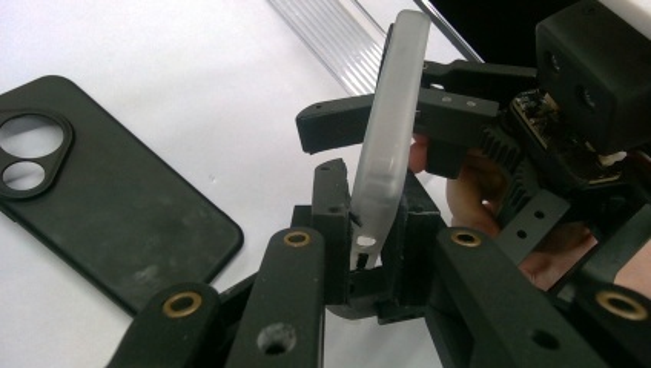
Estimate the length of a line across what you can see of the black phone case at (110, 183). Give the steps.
Real size ~ 7.6 cm
Edge pixels: (54, 248), (144, 145)
Size in the image = sqrt((144 - 54)**2 + (248 - 145)**2) = 137 px
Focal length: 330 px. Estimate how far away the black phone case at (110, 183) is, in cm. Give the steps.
Depth = focal length * real size / size in the image = 330 * 7.6 / 137 = 18.3 cm
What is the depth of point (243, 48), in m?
0.300
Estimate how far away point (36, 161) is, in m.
0.185
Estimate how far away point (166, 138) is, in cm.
23.5
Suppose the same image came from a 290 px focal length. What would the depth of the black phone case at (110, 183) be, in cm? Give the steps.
Depth = focal length * real size / size in the image = 290 * 7.6 / 137 = 16.1 cm
